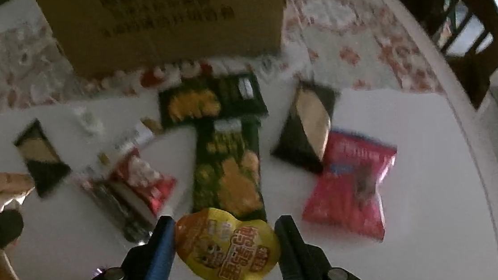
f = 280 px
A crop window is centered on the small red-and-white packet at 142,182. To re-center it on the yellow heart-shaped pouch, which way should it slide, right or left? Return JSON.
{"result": "right"}
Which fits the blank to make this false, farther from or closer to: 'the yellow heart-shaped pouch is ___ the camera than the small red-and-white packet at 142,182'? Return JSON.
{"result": "farther from"}
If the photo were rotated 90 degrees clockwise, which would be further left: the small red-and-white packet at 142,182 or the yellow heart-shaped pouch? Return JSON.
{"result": "the yellow heart-shaped pouch"}
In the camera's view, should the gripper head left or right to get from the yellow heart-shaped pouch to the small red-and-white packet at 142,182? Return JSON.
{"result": "left"}
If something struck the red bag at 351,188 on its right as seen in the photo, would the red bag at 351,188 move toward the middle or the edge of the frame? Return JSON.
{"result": "the middle"}
